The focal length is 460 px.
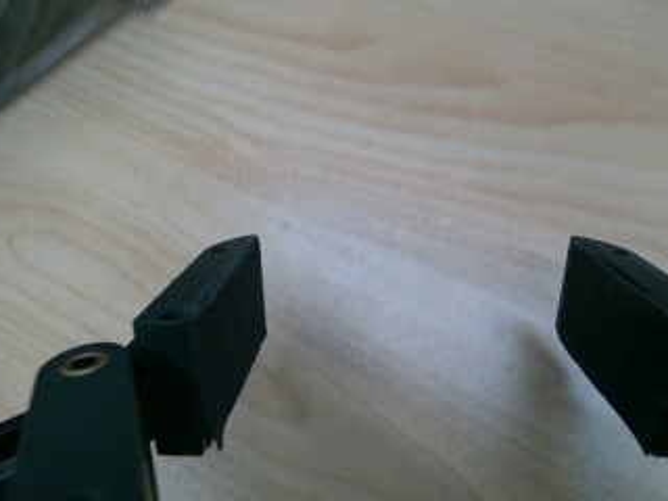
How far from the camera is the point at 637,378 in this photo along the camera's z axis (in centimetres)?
6.8

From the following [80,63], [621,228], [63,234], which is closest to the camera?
[621,228]

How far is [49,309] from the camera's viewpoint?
0.127 m

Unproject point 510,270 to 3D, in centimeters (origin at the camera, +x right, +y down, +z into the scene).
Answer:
(4.7, 0.5, 11.7)

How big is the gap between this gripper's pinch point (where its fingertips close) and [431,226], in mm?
22

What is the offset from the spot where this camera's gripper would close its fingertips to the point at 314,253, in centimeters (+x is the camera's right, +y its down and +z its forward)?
(-2.4, -0.6, 1.6)

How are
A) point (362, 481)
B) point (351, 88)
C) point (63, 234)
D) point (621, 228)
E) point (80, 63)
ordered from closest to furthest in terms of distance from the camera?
point (362, 481) < point (621, 228) < point (63, 234) < point (351, 88) < point (80, 63)

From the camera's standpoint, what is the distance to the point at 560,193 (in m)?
0.128

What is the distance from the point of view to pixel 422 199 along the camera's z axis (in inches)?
5.20

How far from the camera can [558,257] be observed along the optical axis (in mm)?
117

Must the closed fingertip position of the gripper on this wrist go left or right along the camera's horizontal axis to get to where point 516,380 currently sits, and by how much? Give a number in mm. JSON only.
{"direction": "right", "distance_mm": 24}

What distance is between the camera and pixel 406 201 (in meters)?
0.132

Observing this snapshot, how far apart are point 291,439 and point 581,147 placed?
120mm

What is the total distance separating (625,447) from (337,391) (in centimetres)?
6.4

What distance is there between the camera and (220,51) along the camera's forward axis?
0.179 m

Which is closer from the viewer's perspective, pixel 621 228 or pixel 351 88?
pixel 621 228

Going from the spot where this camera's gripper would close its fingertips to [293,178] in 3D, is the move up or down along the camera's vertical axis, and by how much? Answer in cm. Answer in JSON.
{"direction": "up", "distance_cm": 2.9}

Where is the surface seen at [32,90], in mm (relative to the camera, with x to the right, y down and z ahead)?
(-111, -59, 178)

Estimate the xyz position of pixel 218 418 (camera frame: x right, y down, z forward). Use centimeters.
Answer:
(-1.8, 2.6, 7.2)

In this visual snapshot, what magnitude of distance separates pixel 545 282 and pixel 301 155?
3.25 inches

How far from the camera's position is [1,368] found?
120mm

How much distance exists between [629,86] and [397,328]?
12.0 cm

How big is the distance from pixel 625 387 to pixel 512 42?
140mm

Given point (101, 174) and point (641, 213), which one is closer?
point (641, 213)

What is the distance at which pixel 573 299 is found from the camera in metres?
0.086

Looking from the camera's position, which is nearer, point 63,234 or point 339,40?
point 63,234

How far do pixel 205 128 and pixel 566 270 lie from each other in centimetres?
12.2
